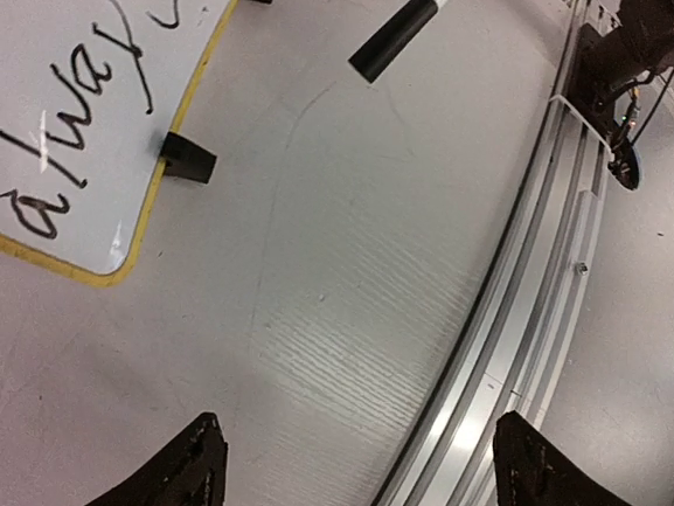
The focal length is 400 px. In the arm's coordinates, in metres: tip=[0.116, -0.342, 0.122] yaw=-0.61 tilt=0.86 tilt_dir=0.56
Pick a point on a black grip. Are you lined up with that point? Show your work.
Black grip: at (395, 34)
Where the gripper would land if it went straight down: (272, 393)
Error right in the picture ~ 0.007 m
Error up in the picture ~ 0.127 m
Picture right, in the arm's axes = (cos(yaw), sin(yaw)) = (cos(-0.61), sin(-0.61)) = (0.820, -0.573)
Picture up, in the arm's axes = (-sin(yaw), cos(yaw)) = (0.573, 0.820)
Move = error right * picture right + error up * picture up = 0.007 * (0.820, -0.573) + 0.127 * (0.573, 0.820) = (0.079, 0.100) m
Goal = tip + move = (0.116, -0.342) + (0.079, 0.100) = (0.195, -0.242) m
Length of the move = sqrt(0.079**2 + 0.100**2) = 0.127 m
Lined up (within 0.02 m)? 0.127 >= 0.02, so no
